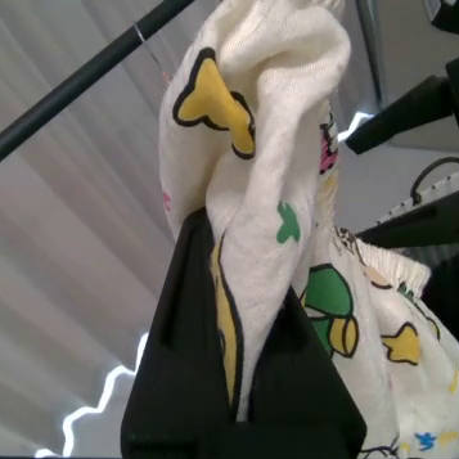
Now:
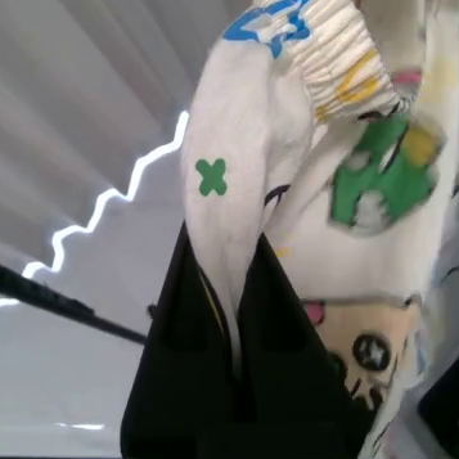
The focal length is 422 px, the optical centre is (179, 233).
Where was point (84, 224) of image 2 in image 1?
[94, 404]
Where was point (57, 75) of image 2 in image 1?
[77, 269]
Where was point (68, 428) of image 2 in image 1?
out of view
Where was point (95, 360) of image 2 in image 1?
out of view
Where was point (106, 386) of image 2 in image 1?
out of view
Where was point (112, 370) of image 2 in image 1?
out of view
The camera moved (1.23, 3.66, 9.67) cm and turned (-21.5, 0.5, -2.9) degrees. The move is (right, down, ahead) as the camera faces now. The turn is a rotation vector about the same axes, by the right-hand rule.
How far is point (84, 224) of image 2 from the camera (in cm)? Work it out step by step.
Match in image 1: (94, 404)
Lens distortion: small
With the camera's turn undone = (94, 404) rotated by (21.5, -0.5, 2.9) degrees = (92, 233)
Parallax in y = 233 - 224 = 9 px, too small to triangulate
Depth ~ 138.3 cm
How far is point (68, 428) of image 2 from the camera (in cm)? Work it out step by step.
Match in image 1: out of view, so can't triangulate
Depth ~ 122.9 cm
